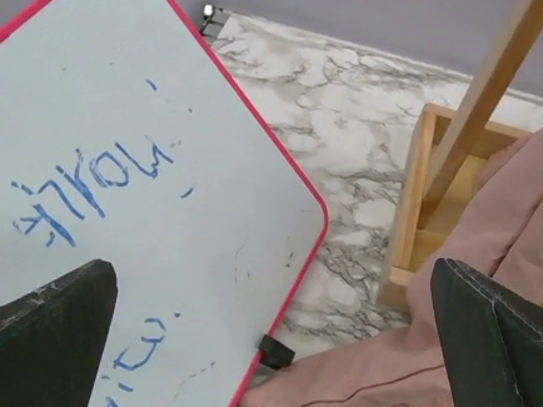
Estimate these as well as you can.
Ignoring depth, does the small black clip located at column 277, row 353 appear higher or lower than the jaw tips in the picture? Lower
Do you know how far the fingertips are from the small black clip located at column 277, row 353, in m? About 0.310 m
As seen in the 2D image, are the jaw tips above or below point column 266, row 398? Above
